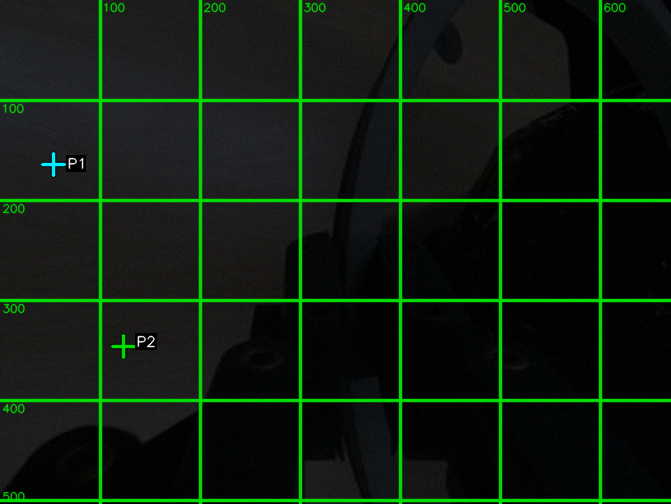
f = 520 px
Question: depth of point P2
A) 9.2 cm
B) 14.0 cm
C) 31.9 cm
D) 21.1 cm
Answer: C

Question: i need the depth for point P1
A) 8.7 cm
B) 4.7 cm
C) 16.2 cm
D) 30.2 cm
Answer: D

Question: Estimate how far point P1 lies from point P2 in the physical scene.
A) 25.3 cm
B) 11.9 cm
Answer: B

